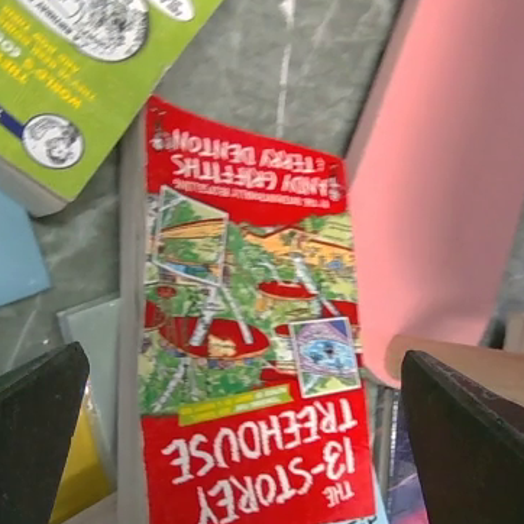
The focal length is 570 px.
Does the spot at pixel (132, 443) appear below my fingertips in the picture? Yes.
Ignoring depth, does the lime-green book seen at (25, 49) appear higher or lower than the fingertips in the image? In the image, the lime-green book seen at (25, 49) appears higher than the fingertips.
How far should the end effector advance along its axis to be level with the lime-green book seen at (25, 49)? That'd be 126 mm.
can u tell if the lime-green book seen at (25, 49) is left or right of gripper Going by the photo, left.
